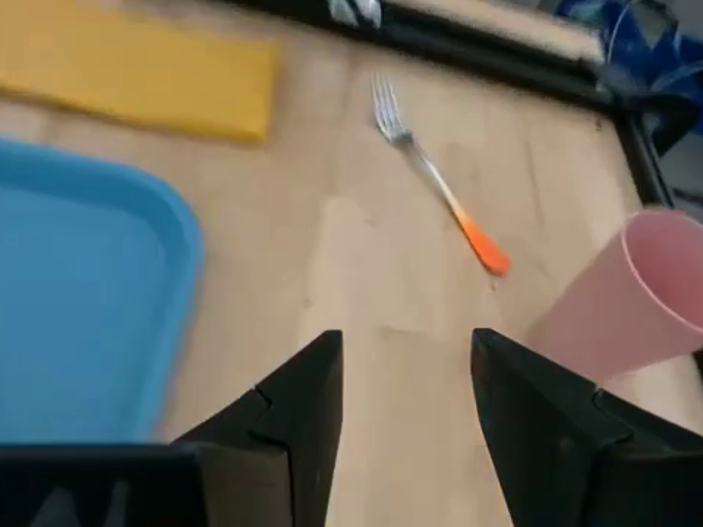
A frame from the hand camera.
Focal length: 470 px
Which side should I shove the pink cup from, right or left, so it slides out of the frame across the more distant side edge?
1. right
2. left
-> 1
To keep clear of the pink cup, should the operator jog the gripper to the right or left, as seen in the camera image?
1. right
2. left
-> 2
